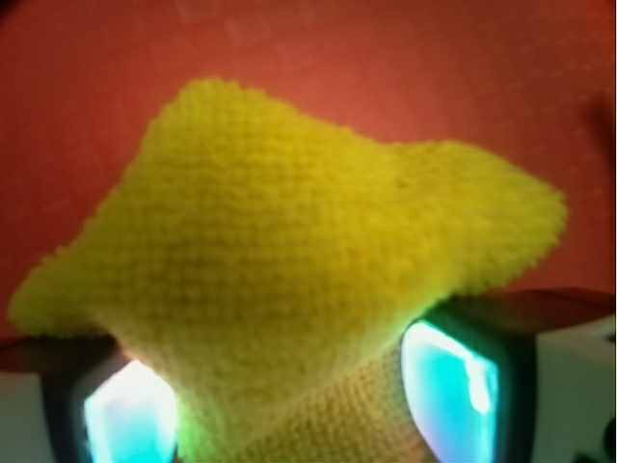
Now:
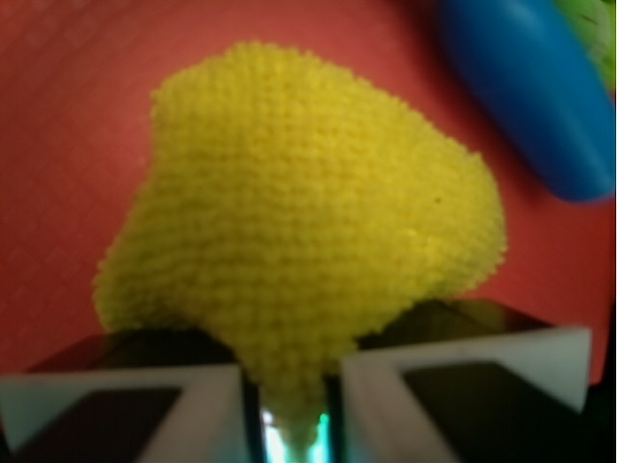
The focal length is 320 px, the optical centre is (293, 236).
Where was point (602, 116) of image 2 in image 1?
out of view
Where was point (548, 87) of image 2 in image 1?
out of view
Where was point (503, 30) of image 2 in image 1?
out of view
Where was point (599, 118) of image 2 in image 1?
out of view
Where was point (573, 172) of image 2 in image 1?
out of view
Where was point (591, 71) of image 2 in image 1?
out of view
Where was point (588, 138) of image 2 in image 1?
out of view
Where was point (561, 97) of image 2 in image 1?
out of view
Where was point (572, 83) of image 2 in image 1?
out of view
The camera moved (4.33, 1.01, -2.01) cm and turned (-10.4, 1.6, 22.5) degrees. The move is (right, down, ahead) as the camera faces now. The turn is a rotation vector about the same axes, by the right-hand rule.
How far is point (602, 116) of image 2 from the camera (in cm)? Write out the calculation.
Same point in image 1: out of view, so can't triangulate
Depth by eye ≈ 7.5 cm
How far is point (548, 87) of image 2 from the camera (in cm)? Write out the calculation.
Same point in image 1: out of view, so can't triangulate
Depth by eye ≈ 7.3 cm
